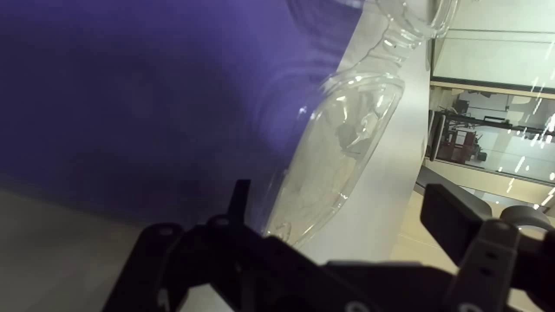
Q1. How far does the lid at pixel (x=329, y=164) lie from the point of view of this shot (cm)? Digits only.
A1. 28.4

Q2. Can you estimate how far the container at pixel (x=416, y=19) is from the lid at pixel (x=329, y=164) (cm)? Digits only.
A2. 24.4

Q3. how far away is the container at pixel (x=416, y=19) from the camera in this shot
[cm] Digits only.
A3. 39.5

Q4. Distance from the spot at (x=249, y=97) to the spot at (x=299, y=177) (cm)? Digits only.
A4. 9.3

